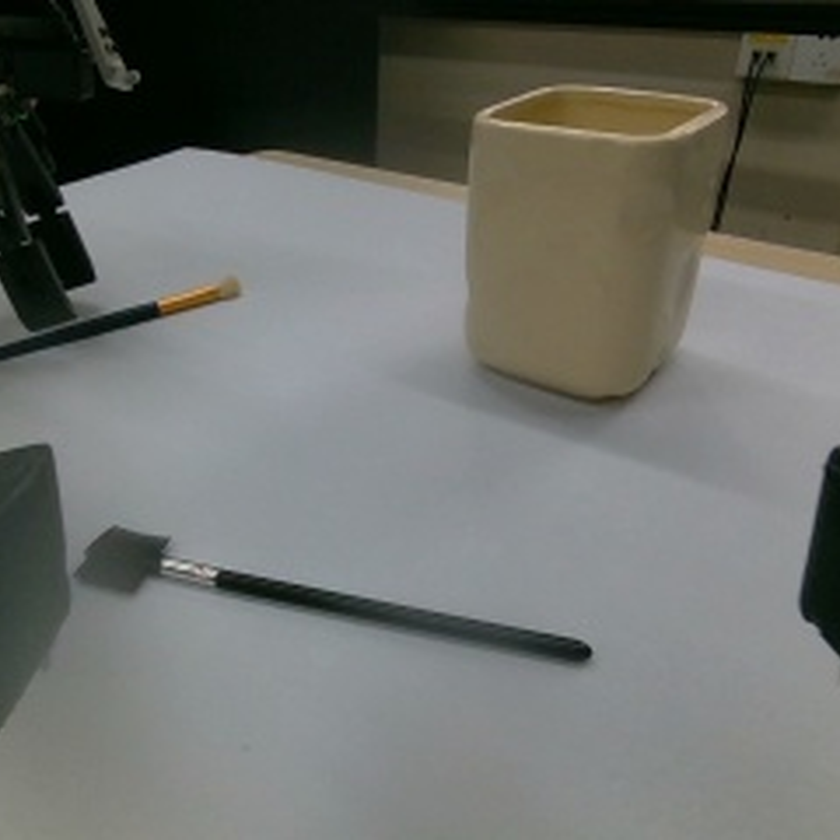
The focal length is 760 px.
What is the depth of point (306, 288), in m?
0.436
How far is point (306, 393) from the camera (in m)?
0.341
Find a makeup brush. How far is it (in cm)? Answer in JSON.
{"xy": [218, 292], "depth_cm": 42.5}
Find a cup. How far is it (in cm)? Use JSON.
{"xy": [593, 169], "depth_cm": 26.9}
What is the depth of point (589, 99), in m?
0.334
